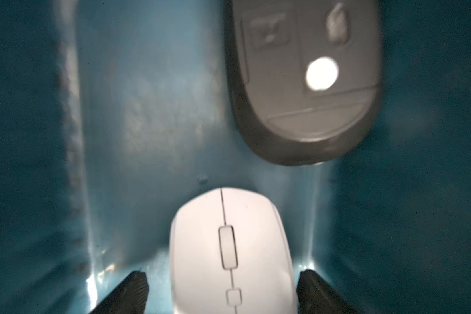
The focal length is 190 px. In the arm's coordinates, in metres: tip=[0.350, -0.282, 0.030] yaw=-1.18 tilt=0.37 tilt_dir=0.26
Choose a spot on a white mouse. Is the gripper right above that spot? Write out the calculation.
White mouse: pixel (230, 267)
Where the gripper would land: (220, 279)
Offset right in the picture ~ 0.005 m
Offset up in the picture ~ 0.012 m
Picture right, in the arm's axes = (cos(yaw), sin(yaw)) = (cos(-1.18), sin(-1.18)) = (0.381, -0.925)
Picture up, in the arm's axes = (-sin(yaw), cos(yaw)) = (0.925, 0.381)
Move = offset right * picture right + offset up * picture up = 0.005 * (0.381, -0.925) + 0.012 * (0.925, 0.381) = (0.013, 0.000) m
Target = tip + move = (0.350, -0.282) + (0.013, 0.000) = (0.363, -0.282) m
Distance to move = sqrt(0.013**2 + 0.000**2) = 0.013 m
Lined up (within 0.02 m)? 0.013 < 0.02, so yes
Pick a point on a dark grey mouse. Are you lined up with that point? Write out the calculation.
Dark grey mouse: pixel (302, 83)
Where the gripper would land: (220, 279)
Offset right in the picture ~ 0.029 m
Offset up in the picture ~ 0.081 m
Picture right, in the arm's axes = (cos(yaw), sin(yaw)) = (cos(-1.18), sin(-1.18)) = (0.381, -0.925)
Picture up, in the arm's axes = (-sin(yaw), cos(yaw)) = (0.925, 0.381)
Move = offset right * picture right + offset up * picture up = 0.029 * (0.381, -0.925) + 0.081 * (0.925, 0.381) = (0.086, 0.004) m
Target = tip + move = (0.350, -0.282) + (0.086, 0.004) = (0.436, -0.278) m
Distance to move = sqrt(0.086**2 + 0.004**2) = 0.086 m
Lined up (within 0.02 m)? 0.086 >= 0.02, so no
